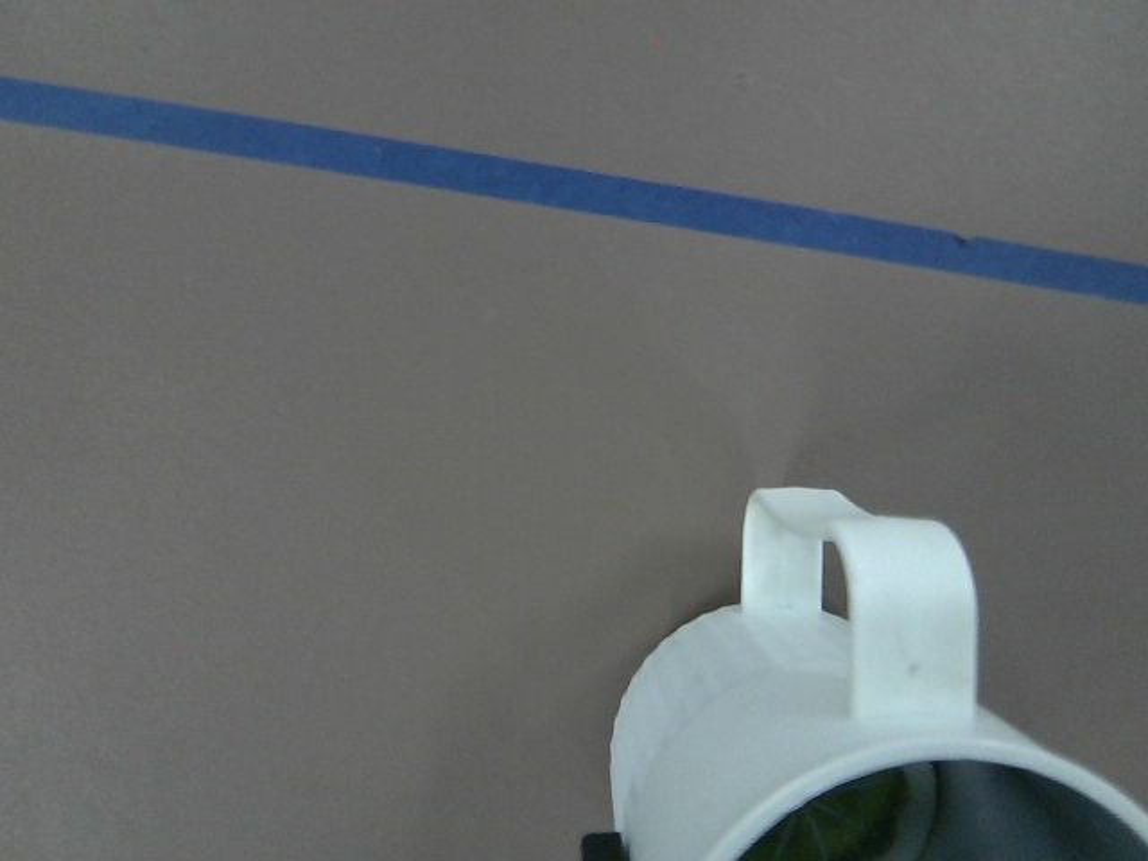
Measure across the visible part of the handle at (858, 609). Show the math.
Physical size ≈ 3.6 cm
Edges: (856, 716), (861, 510)
Size in pixels = √((861 − 856)² + (716 − 510)²) = 206 px
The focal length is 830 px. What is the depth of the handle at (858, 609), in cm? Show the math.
Depth = focal length × physical size ÷ size in pixels = 830 × 3.6 ÷ 206 = 14.5 cm
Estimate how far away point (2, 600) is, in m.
0.200
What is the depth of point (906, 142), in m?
0.205
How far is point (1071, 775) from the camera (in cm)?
14.6
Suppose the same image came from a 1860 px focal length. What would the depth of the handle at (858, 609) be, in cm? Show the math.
Depth = focal length × physical size ÷ size in pixels = 1860 × 3.6 ÷ 206 = 32.5 cm
